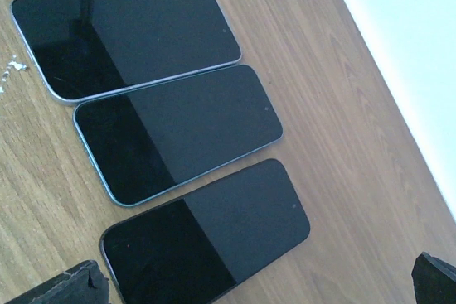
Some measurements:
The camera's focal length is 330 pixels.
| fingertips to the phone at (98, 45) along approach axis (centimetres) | 15.0 |
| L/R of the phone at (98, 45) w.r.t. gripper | left |
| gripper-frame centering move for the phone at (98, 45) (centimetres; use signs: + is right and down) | [-10.5, -5.0] |
